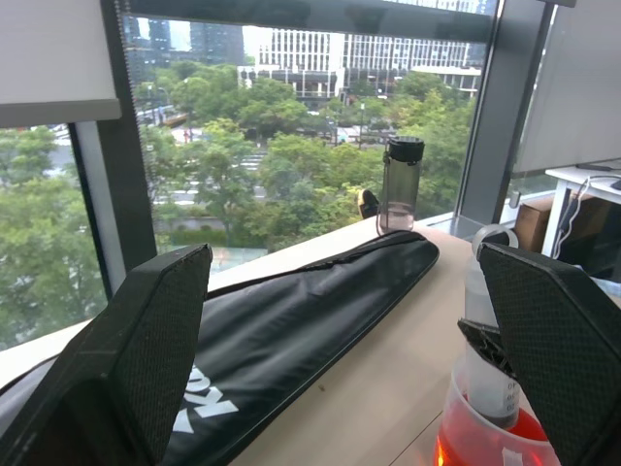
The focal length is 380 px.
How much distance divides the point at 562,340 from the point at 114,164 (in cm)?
62.5

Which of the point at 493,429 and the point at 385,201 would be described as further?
the point at 385,201

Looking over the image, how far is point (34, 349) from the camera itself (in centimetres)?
35.8

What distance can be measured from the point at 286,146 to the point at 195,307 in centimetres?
97.7

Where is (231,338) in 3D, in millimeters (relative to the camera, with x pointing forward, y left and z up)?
(373, 82, -99)

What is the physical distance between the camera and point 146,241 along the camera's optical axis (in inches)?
24.93

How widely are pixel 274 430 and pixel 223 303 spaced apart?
144 millimetres

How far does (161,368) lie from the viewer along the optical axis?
0.070 meters

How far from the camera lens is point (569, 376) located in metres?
0.067

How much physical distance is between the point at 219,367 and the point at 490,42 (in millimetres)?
1359

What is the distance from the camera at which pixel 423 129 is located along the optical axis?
49.62 inches

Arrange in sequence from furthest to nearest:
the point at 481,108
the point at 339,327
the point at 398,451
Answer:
the point at 481,108 → the point at 339,327 → the point at 398,451

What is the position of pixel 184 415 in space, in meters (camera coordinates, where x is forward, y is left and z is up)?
(0.293, 0.100, -0.137)

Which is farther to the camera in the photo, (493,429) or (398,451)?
(398,451)

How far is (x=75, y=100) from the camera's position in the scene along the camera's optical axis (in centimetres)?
53.1

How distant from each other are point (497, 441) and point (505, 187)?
1.345 meters

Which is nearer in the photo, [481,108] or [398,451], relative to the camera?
[398,451]

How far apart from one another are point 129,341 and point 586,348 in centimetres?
7.5

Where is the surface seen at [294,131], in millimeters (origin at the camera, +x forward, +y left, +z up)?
(1027, 55, 285)

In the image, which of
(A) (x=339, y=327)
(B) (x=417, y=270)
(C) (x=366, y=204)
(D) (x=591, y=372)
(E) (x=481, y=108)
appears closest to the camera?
(D) (x=591, y=372)

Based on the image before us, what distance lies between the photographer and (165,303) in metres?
0.073

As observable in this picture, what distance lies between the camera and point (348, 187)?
3.905 feet

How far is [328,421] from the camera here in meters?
0.344
